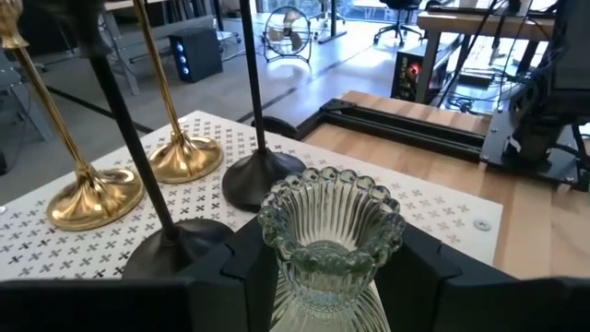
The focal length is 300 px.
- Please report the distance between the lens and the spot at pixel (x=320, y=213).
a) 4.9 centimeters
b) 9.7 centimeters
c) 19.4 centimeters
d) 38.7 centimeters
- b
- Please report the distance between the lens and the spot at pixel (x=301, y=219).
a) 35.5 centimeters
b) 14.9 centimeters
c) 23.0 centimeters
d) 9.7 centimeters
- d
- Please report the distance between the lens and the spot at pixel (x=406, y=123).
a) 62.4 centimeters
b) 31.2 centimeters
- a
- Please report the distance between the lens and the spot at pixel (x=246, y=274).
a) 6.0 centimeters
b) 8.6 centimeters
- a
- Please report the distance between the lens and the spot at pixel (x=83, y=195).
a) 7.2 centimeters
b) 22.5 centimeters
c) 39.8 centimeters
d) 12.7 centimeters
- b
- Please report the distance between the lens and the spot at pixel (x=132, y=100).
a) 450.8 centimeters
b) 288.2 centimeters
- b
